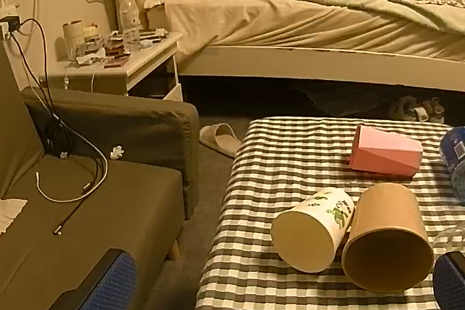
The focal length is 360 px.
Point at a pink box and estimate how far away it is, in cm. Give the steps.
Position in the image: (383, 152)
Opposite edges: (381, 173), (391, 132)
Size in pixels = √((391 - 381)² + (173 - 132)²) = 42 px
Real size ≈ 5.9 cm
Distance = focal length × real size / size in pixels = 360 × 5.9 / 42 = 50.6 cm
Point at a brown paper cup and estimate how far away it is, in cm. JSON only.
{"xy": [386, 253], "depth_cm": 36.3}
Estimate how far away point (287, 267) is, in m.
0.372
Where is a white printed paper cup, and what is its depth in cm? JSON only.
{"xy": [308, 231], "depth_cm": 34.3}
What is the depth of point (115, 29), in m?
1.533
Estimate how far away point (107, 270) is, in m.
0.091
